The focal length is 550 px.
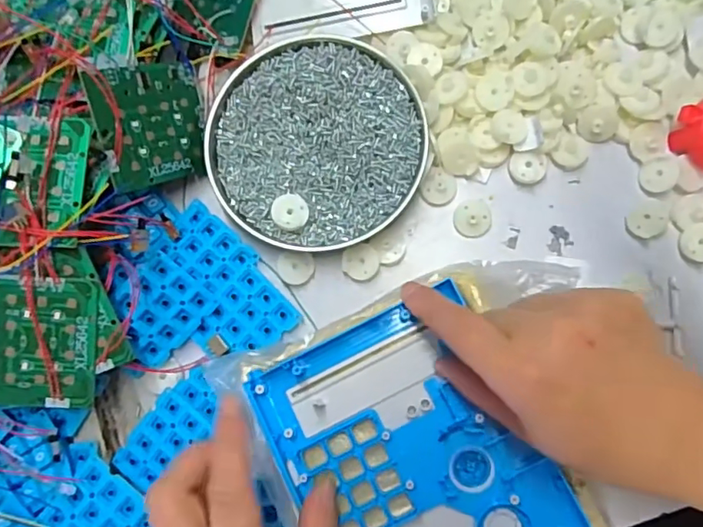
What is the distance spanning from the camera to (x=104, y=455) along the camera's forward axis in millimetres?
340

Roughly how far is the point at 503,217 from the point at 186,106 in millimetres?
213

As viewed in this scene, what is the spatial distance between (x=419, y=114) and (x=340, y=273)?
111 millimetres

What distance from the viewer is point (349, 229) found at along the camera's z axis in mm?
346

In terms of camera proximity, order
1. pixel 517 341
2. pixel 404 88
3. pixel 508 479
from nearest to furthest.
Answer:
1. pixel 517 341
2. pixel 508 479
3. pixel 404 88

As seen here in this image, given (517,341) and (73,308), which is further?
(73,308)

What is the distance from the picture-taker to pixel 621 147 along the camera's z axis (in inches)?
13.57

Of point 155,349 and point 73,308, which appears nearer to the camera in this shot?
point 73,308

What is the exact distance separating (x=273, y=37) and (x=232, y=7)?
0.106 feet

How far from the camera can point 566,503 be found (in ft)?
0.924

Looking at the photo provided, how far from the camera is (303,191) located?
13.88 inches

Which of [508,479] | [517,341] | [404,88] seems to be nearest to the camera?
[517,341]

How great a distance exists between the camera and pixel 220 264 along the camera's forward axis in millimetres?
355

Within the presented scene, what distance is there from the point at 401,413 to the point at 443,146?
0.166 m

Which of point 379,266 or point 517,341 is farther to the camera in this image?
point 379,266

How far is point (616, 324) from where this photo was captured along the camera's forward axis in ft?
0.800

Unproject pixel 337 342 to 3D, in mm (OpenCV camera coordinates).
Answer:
(-8, 46, 320)

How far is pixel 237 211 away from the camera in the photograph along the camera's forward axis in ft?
1.141

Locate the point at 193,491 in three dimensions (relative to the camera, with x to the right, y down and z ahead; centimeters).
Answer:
(-7.5, 10.8, 26.2)

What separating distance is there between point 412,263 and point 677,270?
161mm

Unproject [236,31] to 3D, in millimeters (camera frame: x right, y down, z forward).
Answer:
(-75, -151, 359)

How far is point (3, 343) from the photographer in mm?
301

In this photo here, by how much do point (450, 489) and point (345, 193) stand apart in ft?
0.612
